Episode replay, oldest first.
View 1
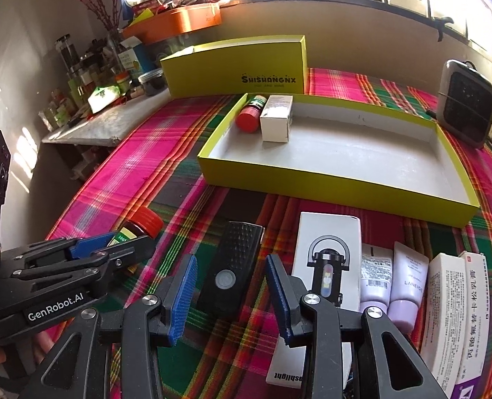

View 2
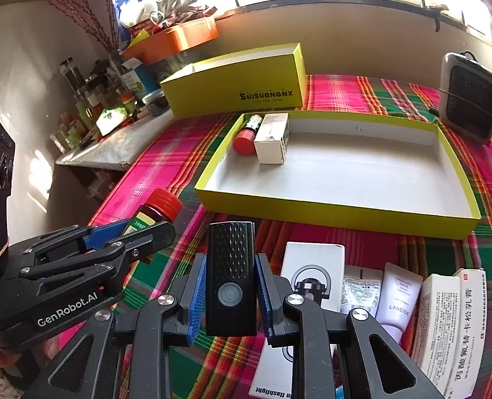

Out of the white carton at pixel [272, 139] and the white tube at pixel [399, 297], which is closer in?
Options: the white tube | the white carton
the white tube
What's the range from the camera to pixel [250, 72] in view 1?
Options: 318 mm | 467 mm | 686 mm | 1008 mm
318 mm
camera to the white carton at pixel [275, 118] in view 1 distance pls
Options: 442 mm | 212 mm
212 mm
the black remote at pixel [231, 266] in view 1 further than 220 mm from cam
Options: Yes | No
No
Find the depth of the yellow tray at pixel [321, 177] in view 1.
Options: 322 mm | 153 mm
153 mm
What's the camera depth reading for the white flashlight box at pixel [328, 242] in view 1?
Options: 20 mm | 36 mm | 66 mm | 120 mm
120 mm
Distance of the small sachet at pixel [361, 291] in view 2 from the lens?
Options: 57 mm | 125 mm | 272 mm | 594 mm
125 mm
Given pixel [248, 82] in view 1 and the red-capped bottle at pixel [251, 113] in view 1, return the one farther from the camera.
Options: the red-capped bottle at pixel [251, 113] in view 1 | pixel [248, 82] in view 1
pixel [248, 82] in view 1
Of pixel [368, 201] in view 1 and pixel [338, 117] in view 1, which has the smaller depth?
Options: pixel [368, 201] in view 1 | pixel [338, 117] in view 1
pixel [368, 201] in view 1
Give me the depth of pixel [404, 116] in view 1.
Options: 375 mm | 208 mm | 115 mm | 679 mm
208 mm
